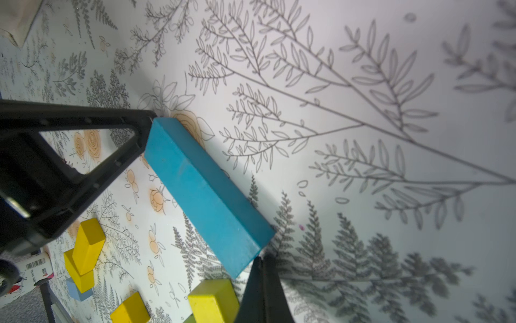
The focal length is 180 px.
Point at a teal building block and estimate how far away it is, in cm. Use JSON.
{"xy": [233, 228], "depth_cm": 8.6}
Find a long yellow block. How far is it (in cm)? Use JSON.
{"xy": [90, 240], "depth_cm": 20.3}
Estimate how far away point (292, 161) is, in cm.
8.1
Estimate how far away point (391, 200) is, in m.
0.064
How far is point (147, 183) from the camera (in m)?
0.146
